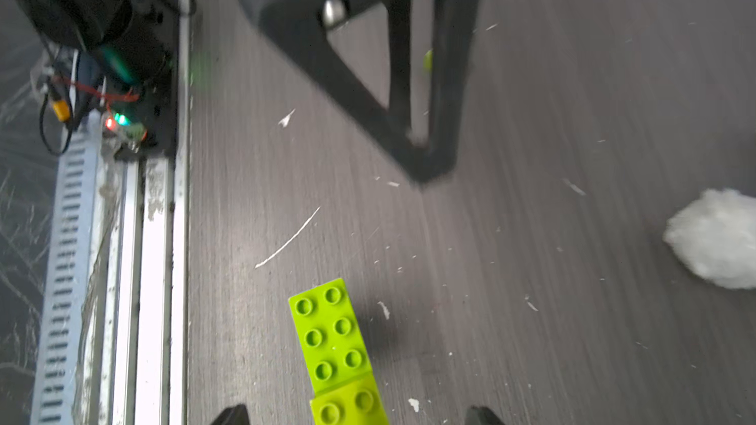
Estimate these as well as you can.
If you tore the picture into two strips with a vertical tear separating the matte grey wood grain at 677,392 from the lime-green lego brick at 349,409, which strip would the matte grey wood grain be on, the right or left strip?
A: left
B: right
B
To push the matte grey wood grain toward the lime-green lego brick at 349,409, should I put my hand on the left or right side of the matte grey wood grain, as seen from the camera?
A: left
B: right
B
